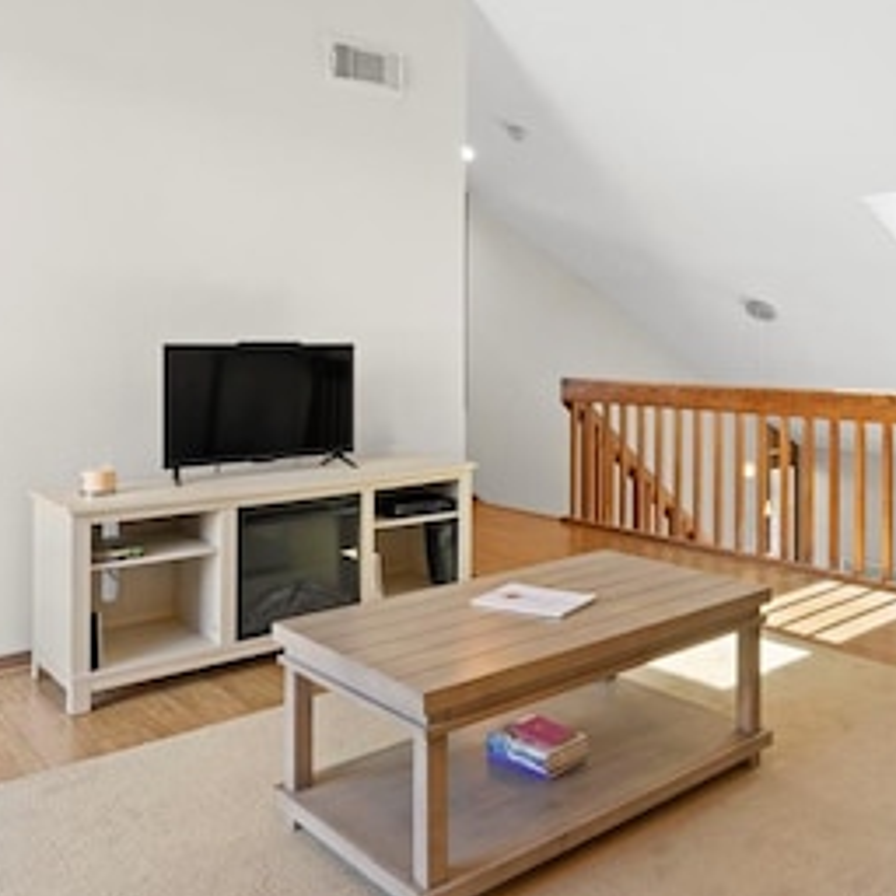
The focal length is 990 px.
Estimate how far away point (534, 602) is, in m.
2.492
